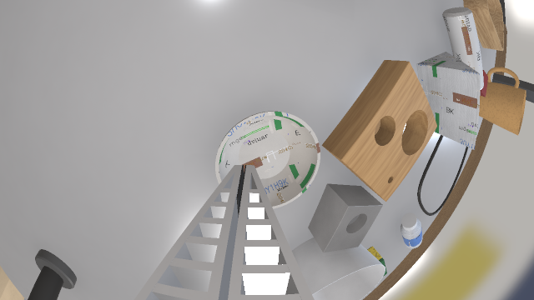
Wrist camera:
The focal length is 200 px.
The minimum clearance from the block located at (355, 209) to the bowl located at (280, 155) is 0.04 m.
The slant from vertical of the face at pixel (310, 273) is 7 degrees.
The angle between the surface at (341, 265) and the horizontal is 84 degrees.
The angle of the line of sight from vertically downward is 26 degrees.
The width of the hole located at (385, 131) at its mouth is 0.03 m.
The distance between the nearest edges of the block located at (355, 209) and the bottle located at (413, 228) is 0.14 m.
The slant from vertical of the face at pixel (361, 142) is 89 degrees.
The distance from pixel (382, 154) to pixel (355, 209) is 0.06 m.
